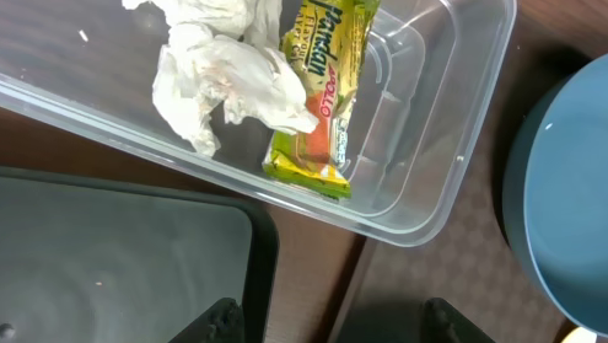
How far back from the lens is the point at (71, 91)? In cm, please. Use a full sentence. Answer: Looking through the camera, the point at (71, 91) is about 22.7 centimeters away.
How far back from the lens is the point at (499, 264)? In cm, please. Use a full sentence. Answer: Looking through the camera, the point at (499, 264) is about 29.1 centimeters away.
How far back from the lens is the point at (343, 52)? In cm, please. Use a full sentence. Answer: Looking through the camera, the point at (343, 52) is about 22.5 centimeters away.
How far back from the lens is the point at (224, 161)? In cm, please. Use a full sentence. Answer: Looking through the camera, the point at (224, 161) is about 24.2 centimeters away.
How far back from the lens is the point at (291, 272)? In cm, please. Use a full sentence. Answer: Looking through the camera, the point at (291, 272) is about 25.9 centimeters away.
